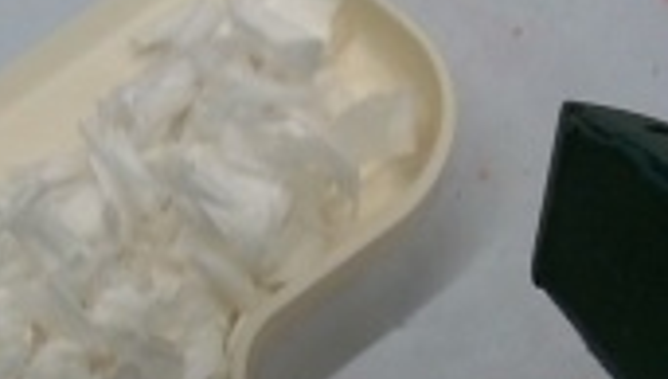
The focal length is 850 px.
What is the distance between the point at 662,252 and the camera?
0.299 ft

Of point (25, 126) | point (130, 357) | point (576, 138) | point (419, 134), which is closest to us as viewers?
point (576, 138)

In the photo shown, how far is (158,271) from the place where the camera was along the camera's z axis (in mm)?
160

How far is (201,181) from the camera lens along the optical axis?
160 millimetres

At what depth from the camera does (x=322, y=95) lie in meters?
0.176

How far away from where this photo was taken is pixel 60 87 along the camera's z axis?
0.672ft

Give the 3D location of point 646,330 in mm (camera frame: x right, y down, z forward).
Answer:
(32, 15, 94)

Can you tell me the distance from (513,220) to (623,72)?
0.043 meters

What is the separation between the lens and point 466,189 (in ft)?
0.609

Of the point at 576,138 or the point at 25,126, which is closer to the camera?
the point at 576,138

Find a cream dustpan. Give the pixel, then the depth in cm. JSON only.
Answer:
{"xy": [392, 84], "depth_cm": 18.4}

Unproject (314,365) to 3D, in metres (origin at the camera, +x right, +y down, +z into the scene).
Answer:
(-0.004, 0.035, 0.170)

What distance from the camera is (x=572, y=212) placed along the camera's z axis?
0.105 metres

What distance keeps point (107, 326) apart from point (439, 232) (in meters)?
0.071

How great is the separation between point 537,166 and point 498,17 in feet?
0.129

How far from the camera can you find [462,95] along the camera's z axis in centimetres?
19.6

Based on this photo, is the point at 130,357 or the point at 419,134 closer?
the point at 130,357
